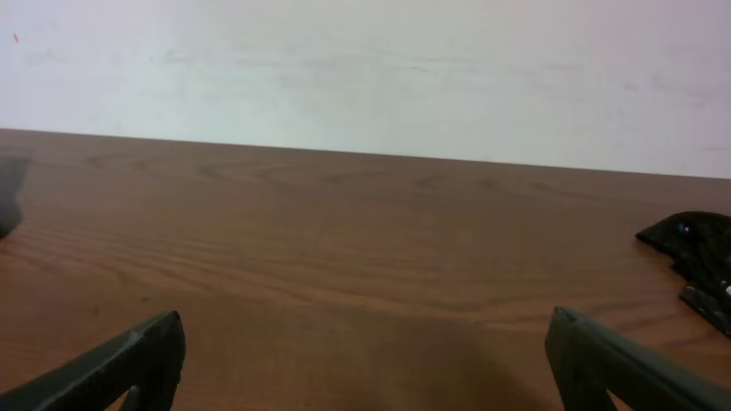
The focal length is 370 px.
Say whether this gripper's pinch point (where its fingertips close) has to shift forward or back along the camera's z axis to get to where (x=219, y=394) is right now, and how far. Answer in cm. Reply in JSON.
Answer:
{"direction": "forward", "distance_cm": 16.0}

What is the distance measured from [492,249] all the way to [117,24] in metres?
0.644

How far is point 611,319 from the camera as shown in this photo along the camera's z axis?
1.044 feet

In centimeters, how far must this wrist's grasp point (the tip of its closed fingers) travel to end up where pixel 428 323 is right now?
23.4

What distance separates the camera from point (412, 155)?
602 millimetres

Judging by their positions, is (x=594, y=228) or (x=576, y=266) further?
(x=594, y=228)

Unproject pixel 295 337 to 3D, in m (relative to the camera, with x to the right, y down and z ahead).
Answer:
(-0.054, 0.107, 0.298)

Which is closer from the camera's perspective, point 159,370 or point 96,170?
point 159,370

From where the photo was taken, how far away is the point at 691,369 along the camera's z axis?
0.277 meters

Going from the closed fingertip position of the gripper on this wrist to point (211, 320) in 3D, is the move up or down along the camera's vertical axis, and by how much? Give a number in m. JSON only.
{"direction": "down", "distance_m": 0.063}

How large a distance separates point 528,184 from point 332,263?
0.321m

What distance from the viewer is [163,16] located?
0.556 meters

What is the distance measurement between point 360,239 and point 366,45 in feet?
0.953

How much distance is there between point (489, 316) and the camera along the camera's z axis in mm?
319

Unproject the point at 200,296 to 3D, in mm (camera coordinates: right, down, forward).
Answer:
(-146, 84, 334)

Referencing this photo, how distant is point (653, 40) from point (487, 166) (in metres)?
0.260

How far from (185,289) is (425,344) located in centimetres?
22.1

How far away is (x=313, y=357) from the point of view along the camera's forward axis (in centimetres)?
28.1

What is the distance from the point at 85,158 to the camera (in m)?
0.587

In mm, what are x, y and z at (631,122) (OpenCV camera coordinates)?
(388, -117, 529)

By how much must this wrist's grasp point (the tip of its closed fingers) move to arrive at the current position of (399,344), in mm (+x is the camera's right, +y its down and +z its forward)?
(30, 76, 198)

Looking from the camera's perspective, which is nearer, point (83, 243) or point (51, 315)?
point (51, 315)

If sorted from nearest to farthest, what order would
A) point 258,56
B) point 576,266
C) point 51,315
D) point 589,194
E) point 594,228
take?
1. point 51,315
2. point 576,266
3. point 594,228
4. point 589,194
5. point 258,56

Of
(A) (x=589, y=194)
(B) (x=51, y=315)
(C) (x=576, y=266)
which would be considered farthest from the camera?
(A) (x=589, y=194)

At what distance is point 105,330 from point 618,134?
26.17 inches

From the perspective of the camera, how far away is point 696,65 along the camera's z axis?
0.484 meters

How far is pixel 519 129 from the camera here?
55.7 cm
